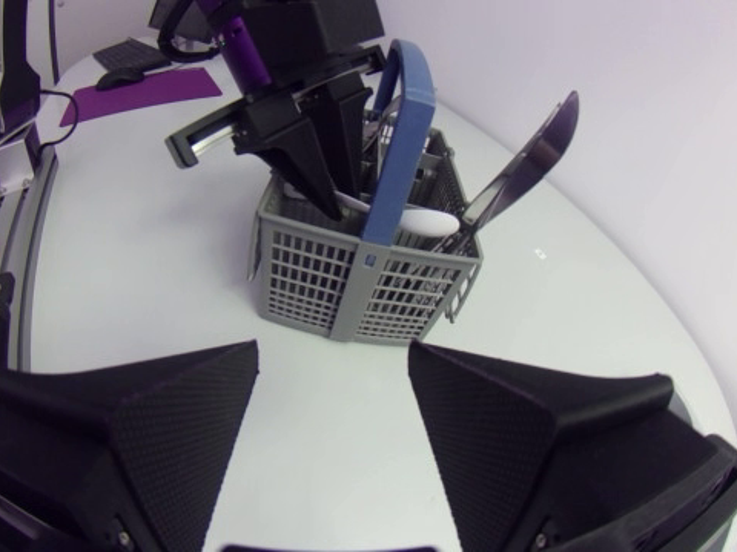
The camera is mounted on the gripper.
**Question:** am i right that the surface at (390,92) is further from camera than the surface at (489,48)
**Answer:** no

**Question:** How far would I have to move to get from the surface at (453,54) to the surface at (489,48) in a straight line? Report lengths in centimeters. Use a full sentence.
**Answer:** Going straight from the surface at (453,54) to the surface at (489,48) covers 11.5 cm.

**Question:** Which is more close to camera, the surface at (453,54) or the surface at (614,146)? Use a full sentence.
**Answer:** In the comparison between the surface at (453,54) and the surface at (614,146), the closer to the camera is the surface at (614,146).

